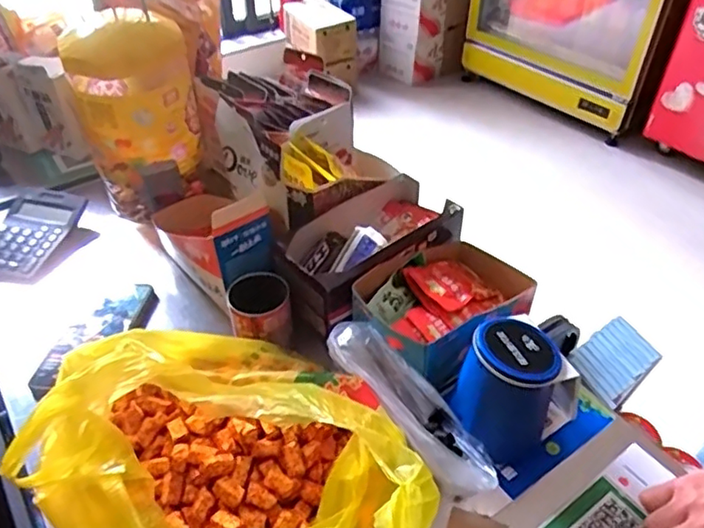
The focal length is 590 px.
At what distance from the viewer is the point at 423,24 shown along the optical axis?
91.86 inches

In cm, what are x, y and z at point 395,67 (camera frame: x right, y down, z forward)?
(17.8, -79.9, 241.5)

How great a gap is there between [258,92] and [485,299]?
0.399 m

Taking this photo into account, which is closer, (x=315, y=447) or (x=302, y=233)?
(x=315, y=447)

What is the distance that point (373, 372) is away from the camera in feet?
1.783

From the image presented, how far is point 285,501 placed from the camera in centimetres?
46.2

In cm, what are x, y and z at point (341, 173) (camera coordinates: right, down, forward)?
(-1.2, -10.1, 66.5)

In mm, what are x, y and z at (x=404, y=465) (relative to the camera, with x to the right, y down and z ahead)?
(35, 135, 399)

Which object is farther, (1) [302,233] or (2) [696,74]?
(2) [696,74]

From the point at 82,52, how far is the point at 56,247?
243mm

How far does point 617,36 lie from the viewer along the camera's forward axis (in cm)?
220.6

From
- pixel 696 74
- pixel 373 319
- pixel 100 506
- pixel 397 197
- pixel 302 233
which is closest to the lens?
pixel 100 506

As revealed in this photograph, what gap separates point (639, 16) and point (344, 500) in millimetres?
2261

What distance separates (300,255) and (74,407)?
0.301 m

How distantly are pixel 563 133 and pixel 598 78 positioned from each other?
9.28 inches

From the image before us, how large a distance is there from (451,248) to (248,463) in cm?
34.8

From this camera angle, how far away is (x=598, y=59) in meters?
2.261

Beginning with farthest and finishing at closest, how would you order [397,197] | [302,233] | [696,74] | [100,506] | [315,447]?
[696,74] > [397,197] > [302,233] > [315,447] > [100,506]

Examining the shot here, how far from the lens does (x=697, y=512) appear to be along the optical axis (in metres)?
0.472

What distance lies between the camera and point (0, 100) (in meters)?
0.781

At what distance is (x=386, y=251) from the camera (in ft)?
2.059

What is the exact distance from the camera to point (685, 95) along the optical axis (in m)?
2.075

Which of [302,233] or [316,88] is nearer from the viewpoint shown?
[302,233]
